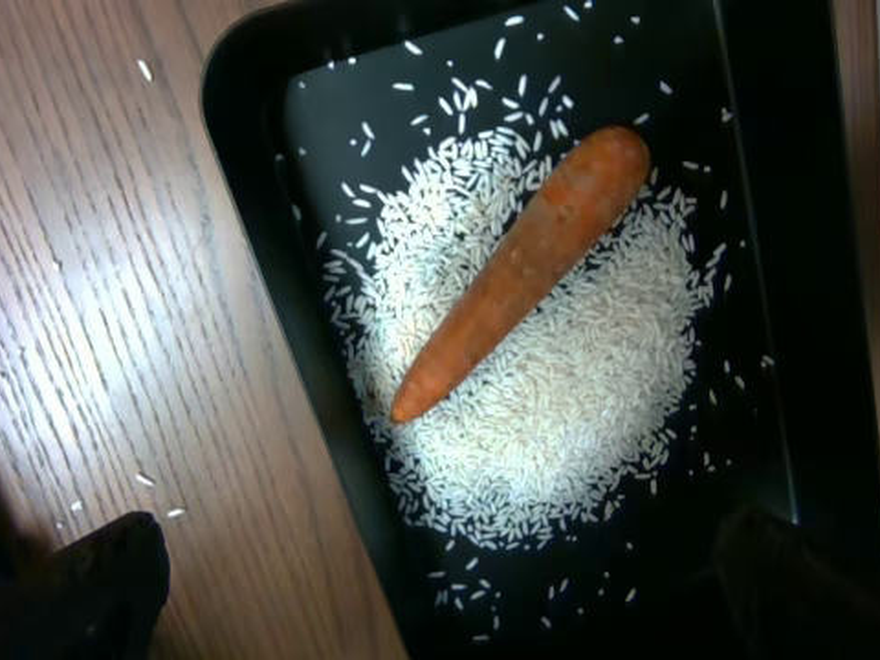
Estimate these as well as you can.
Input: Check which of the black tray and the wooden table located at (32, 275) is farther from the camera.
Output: the black tray
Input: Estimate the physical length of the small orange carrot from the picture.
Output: ~123 mm
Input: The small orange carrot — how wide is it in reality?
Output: ~23 mm
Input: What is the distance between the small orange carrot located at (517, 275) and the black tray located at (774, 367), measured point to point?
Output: ~127 mm
